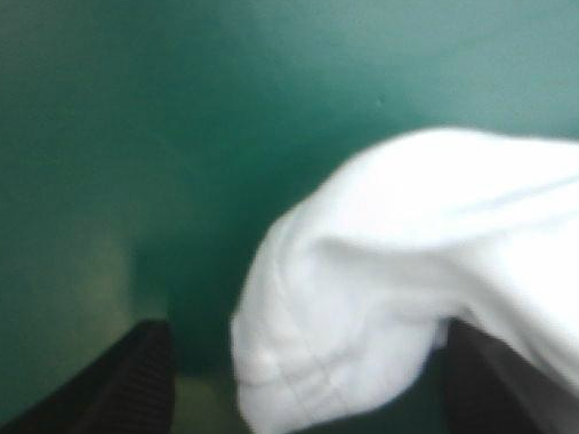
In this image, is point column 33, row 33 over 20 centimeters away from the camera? No
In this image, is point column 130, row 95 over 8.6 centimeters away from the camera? Yes
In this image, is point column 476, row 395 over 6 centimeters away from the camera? Yes
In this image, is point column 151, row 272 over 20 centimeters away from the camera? No
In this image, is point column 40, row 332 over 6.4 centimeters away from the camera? Yes
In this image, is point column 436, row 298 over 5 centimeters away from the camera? Yes
